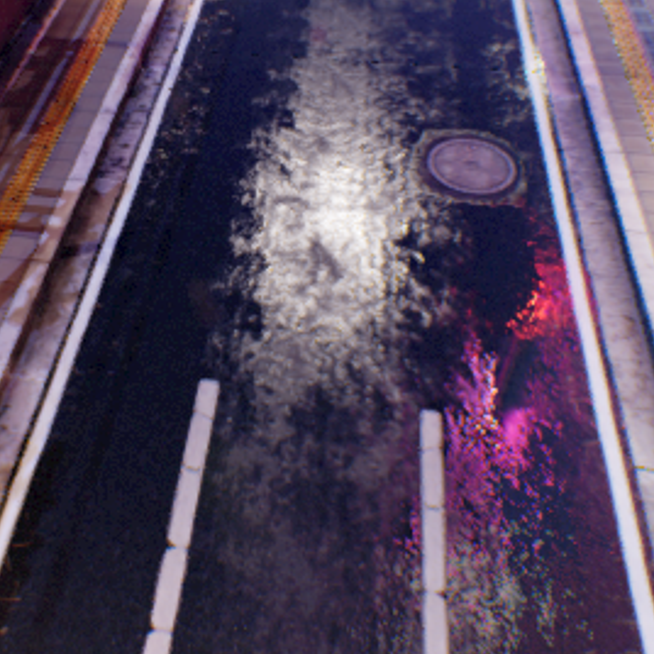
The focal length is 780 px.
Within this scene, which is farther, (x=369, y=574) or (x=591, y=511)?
(x=591, y=511)

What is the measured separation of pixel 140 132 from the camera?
10.1 metres

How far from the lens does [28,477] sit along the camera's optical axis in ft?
23.3

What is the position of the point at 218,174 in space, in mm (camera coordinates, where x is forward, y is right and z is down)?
(9722, -1403, -1959)

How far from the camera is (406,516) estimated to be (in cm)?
729

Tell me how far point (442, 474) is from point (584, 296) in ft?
8.97

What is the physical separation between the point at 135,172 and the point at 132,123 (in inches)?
39.9

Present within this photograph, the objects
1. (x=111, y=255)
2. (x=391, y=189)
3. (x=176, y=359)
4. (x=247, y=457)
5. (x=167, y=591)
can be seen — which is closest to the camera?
(x=167, y=591)

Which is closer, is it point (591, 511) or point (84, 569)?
point (84, 569)

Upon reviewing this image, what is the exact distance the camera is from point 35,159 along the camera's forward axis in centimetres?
935

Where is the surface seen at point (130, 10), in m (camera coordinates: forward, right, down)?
(11.65, -3.15, -5.10)

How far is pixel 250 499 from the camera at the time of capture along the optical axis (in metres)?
7.22

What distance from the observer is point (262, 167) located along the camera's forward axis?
9.86 meters

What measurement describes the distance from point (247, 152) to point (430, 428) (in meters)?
4.32

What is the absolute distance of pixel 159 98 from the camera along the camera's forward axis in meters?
10.6

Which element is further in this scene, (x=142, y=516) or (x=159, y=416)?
(x=159, y=416)

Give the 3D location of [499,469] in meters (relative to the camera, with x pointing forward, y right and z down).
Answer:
(7.64, 1.43, 1.18)

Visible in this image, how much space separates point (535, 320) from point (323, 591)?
3605 mm

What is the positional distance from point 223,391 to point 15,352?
2.16 metres

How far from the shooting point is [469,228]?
9.45 metres

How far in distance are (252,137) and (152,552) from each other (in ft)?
18.2

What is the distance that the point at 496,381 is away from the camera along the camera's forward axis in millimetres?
8197

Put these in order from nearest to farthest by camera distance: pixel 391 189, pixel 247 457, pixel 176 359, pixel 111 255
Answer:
pixel 247 457 < pixel 176 359 < pixel 111 255 < pixel 391 189
